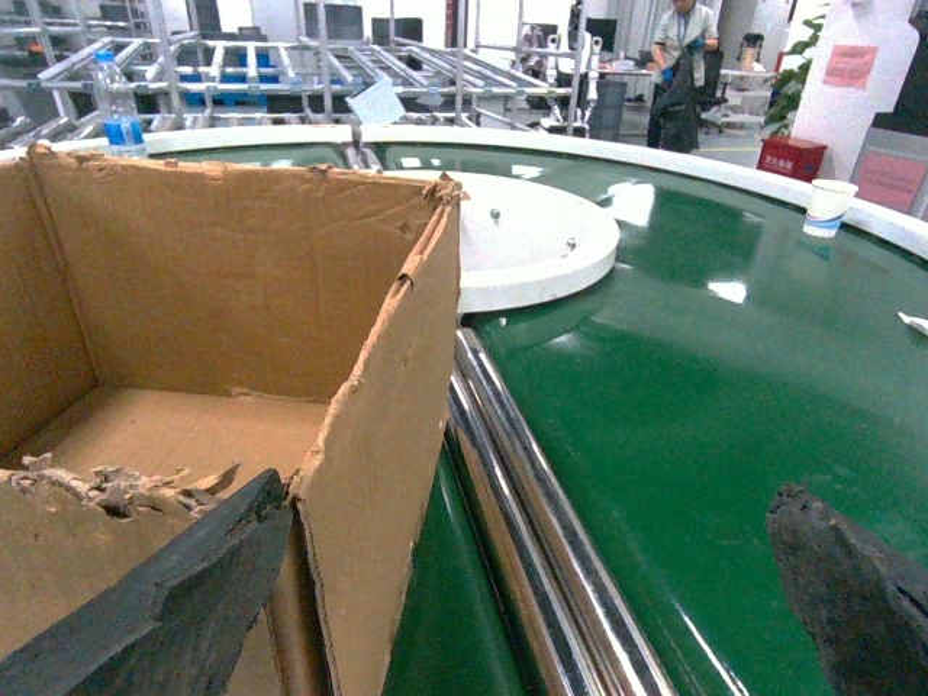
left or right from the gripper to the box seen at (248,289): Left
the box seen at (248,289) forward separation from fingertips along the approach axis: 32.9 centimetres
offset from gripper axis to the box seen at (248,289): 18.6 centimetres left, then 10.5 centimetres down
